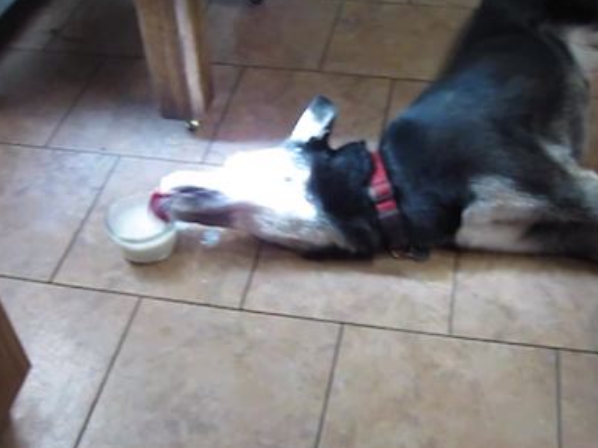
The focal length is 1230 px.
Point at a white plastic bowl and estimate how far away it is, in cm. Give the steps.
Pixel: (140, 231)
Edges: (113, 202), (165, 259)
Size in the image = √((165 − 113)² + (259 − 202)²) = 77 px
Physical size ≈ 12.6 cm
Distance = focal length × physical size / size in the image = 1230 × 12.6 / 77 = 201.3 cm
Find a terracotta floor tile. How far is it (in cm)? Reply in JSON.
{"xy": [556, 304], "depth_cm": 196.6}
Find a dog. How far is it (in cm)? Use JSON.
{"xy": [475, 151], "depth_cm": 198.1}
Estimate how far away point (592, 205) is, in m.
1.958
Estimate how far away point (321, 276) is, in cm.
201.8
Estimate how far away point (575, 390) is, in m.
1.848
